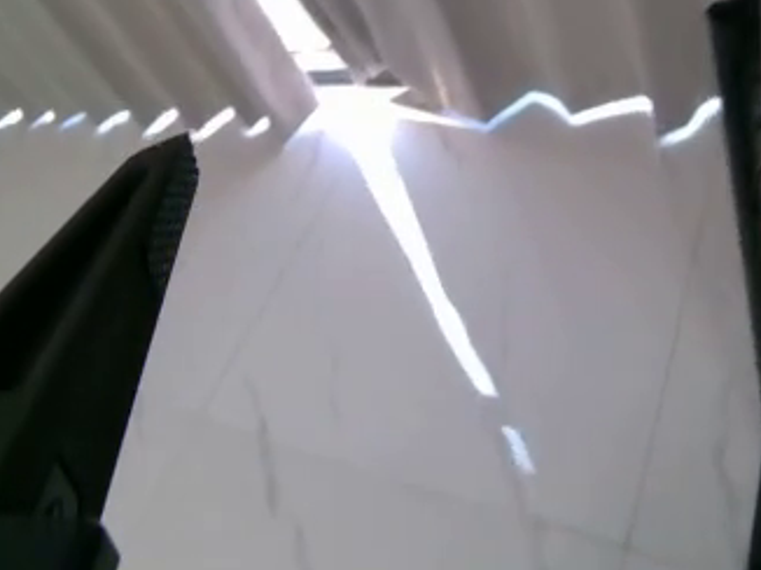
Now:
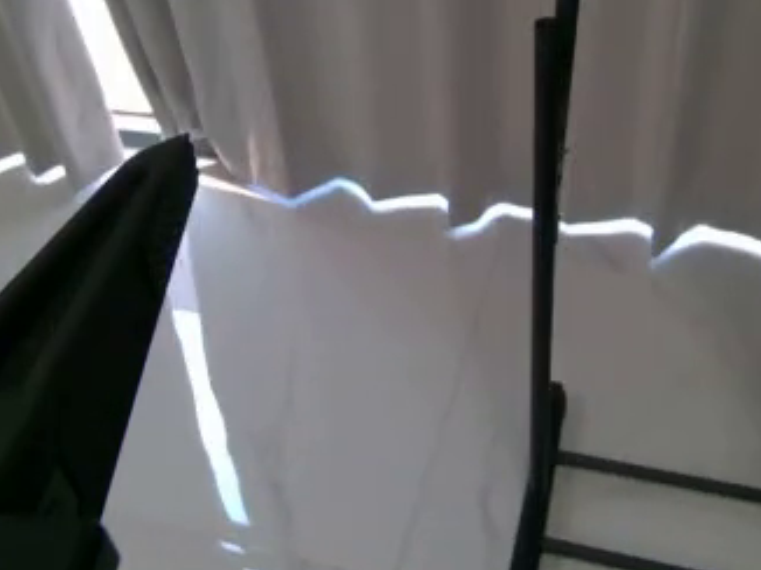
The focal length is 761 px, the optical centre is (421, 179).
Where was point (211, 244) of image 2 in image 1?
[414, 176]
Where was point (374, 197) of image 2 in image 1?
[572, 110]
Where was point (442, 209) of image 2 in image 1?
[647, 113]
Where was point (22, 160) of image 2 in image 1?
[232, 115]
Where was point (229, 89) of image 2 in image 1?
[403, 23]
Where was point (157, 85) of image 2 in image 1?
[336, 29]
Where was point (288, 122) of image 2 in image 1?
[467, 48]
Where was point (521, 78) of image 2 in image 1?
out of view
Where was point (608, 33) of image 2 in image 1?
out of view
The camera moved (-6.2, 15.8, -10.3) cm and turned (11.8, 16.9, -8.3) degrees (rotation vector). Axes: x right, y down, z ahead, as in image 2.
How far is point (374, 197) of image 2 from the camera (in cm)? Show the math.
Same point in image 1: (572, 110)
Lens distortion: small
Without the rotation = (572, 110) rotated by (-11.8, -16.9, 8.3) degrees = (342, 274)
Parallax in y = 274 - 197 = 77 px
Pixels from centre = 274 - 179 = 95 px
Depth = (focal length * move down - pixels from centre * move ahead) / parallax = (761 * 15.8 - 95 * (-10.3)) / 77 = (12023.8 - (-978.5)) / 77 = 13002.3 / 77 = 168.9 cm
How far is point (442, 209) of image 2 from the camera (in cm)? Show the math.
Same point in image 1: (647, 113)
Lens distortion: small
Without the rotation = (647, 113) rotated by (-11.8, -16.9, 8.3) degrees = (413, 287)
Parallax in y = 287 - 209 = 78 px
Pixels from centre = 287 - 179 = 108 px
Depth = (focal length * move down - pixels from centre * move ahead) / parallax = (761 * 15.8 - 108 * (-10.3)) / 78 = (12023.8 - (-1112.4)) / 78 = 13136.2 / 78 = 168.4 cm
